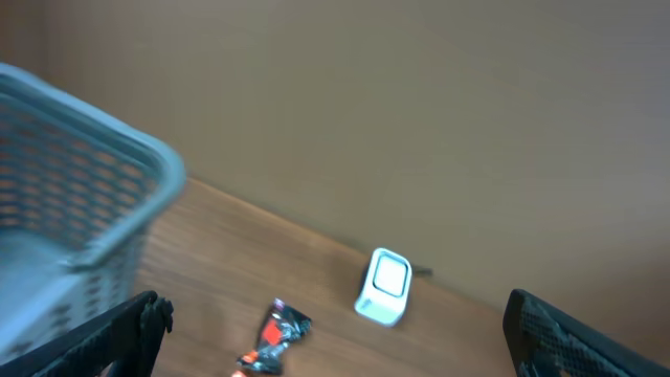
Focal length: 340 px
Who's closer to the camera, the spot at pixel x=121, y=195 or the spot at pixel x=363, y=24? the spot at pixel x=121, y=195
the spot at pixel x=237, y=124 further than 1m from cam no
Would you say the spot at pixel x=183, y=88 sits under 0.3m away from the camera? no
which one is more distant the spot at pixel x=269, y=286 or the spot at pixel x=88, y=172 the spot at pixel x=269, y=286
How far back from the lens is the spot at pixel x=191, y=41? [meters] roughly 0.605m
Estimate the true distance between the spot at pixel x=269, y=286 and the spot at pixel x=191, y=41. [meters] roughly 0.472m
